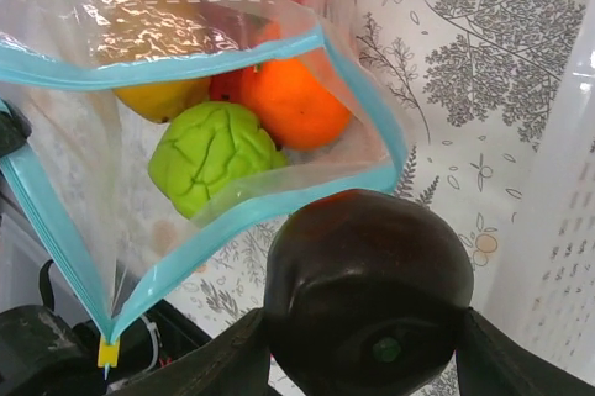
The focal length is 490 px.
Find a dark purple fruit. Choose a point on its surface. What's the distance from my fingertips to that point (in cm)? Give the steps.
Where the fingertips would meet: at (365, 319), depth ≈ 14.9 cm
Dark purple fruit: at (370, 283), depth ≈ 11.9 cm
Ahead = object depth − fingertip depth = 11.9 − 14.9 = -3.0 cm
Right of the fingertips ≈ 0.2 cm
Down from the fingertips ≈ -1.3 cm
Total distance = √(ahead² + right² + down²) = √((-3.0)² + 0.2² + (-1.3)²) = 3.3 cm
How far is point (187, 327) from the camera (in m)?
0.45
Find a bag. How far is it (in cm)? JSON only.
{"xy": [104, 54], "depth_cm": 14.4}
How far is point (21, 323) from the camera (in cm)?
36.9
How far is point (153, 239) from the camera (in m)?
0.45
